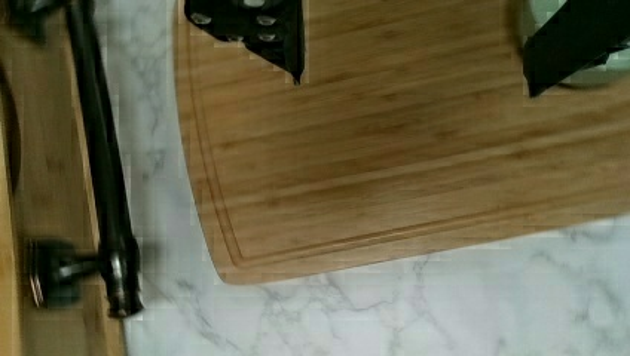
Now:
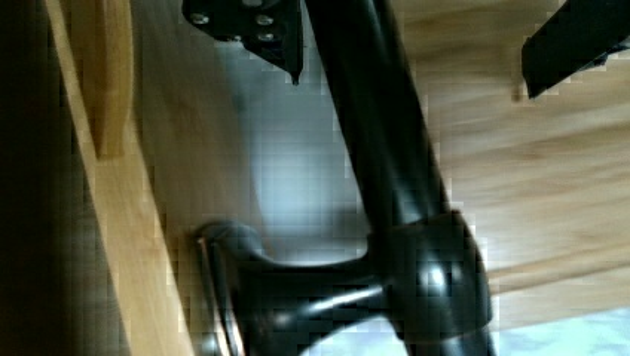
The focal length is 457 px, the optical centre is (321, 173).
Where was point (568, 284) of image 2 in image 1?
[286, 264]
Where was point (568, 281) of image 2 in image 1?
[287, 262]
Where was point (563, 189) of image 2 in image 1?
[287, 219]
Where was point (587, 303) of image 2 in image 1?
[295, 273]
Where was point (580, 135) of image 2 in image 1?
[295, 195]
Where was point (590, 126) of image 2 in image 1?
[300, 191]
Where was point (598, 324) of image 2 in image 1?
[311, 287]
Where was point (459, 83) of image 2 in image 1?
[243, 170]
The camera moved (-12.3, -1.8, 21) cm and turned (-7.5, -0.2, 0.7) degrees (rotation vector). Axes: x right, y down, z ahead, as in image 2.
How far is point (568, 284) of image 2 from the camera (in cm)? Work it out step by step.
Same point in image 1: (286, 264)
Lens distortion: small
Corrected for the turn = (286, 264) rotated by (7.5, 0.2, -0.7) degrees = (289, 203)
Disparity in x = 289 - 568 = -279 px
Pixels from centre = 289 - 321 = -32 px
Depth = (focal length * move right - pixels from centre * move ahead) / disparity = (457 * (-12.3) - (-32) * 21) / (-279) = (-5621.1 - (-672)) / (-279) = -4949.1 / (-279) = 17.7 cm
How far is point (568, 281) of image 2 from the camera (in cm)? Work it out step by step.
Same point in image 1: (287, 262)
Lens distortion: small
Corrected for the turn = (287, 262) rotated by (7.5, 0.2, -0.7) degrees = (290, 201)
Disparity in x = 290 - 568 = -278 px
Pixels from centre = 290 - 321 = -31 px
Depth = (focal length * move right - pixels from centre * move ahead) / disparity = (457 * (-12.3) - (-31) * 21) / (-278) = (-5621.1 - (-651)) / (-278) = -4970.1 / (-278) = 17.9 cm
